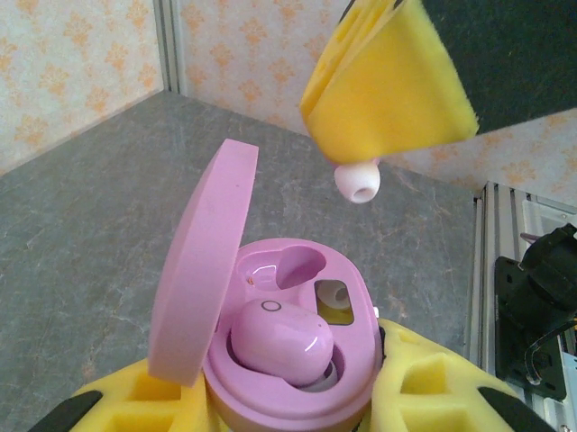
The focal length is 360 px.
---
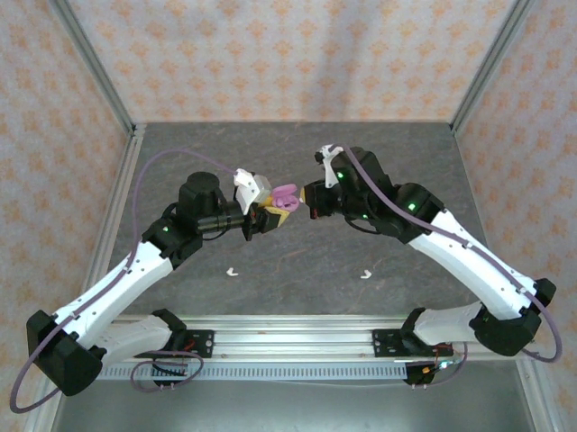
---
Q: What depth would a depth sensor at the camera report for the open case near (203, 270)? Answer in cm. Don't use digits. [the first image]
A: six centimetres
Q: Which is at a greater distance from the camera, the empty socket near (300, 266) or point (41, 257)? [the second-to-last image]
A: point (41, 257)
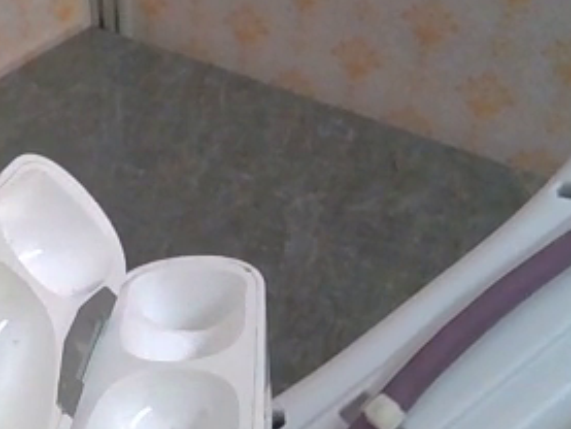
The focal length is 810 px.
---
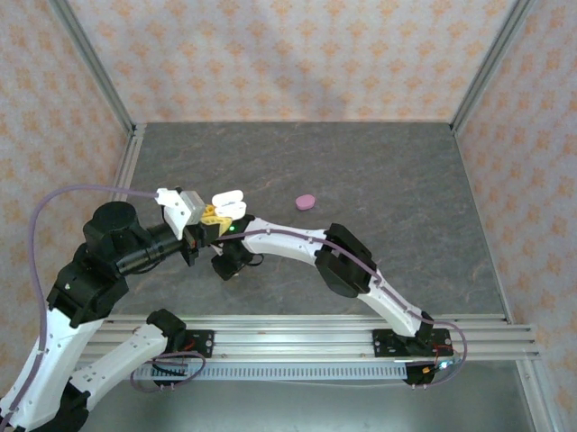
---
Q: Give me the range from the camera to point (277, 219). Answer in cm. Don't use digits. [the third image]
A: seventy-five centimetres
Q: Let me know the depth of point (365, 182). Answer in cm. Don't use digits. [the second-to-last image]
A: eighty centimetres
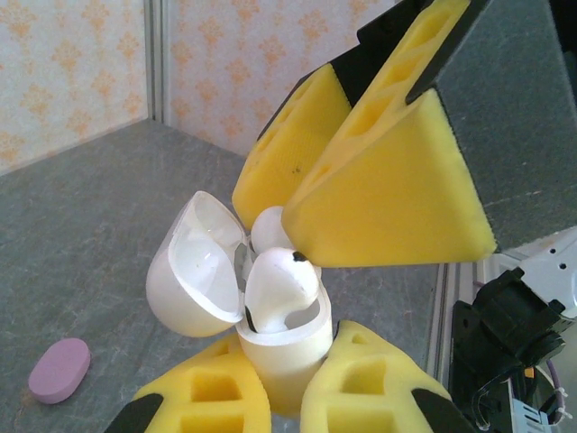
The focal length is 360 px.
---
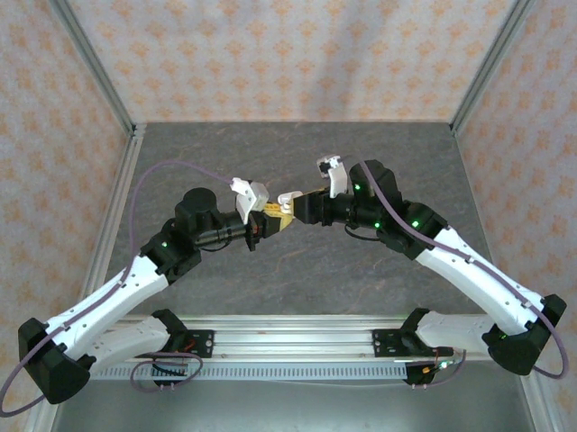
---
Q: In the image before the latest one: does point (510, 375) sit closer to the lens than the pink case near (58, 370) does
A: no
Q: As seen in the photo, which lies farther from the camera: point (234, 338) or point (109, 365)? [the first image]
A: point (109, 365)
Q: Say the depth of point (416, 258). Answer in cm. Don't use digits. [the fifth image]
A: seven centimetres
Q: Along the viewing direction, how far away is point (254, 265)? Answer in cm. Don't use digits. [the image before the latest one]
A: eight centimetres
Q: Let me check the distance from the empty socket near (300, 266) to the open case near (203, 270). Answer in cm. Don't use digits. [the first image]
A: six centimetres
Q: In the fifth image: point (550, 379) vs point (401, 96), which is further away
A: point (550, 379)
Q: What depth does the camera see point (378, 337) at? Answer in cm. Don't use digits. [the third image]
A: twenty centimetres
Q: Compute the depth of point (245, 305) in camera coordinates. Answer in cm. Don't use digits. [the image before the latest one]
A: eight centimetres
